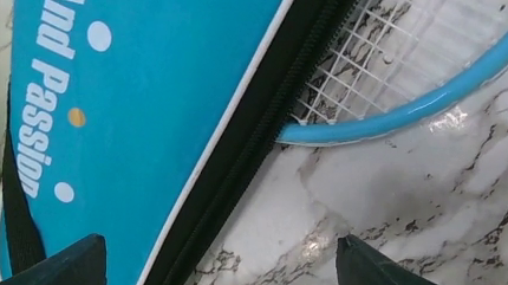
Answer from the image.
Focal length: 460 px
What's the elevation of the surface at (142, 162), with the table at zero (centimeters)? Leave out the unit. 2.7
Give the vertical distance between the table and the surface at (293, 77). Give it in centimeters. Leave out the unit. 2.3
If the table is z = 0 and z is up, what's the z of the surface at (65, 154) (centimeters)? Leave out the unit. 2.8
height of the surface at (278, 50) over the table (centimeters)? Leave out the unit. 3.0
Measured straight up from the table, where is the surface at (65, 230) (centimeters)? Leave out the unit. 2.4
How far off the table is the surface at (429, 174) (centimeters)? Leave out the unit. 0.0
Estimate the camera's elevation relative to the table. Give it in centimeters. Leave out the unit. 17.1
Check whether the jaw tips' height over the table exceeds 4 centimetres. Yes
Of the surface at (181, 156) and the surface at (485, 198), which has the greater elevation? surface at (181, 156)
